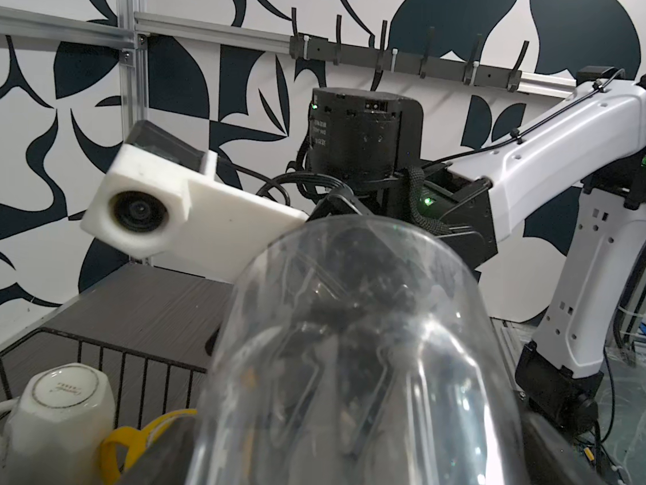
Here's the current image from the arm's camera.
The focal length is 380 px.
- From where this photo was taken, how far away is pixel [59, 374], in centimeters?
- around 36 centimeters
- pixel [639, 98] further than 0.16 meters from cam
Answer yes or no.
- yes
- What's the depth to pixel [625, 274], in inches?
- around 15 inches
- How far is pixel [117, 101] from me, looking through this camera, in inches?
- around 30 inches
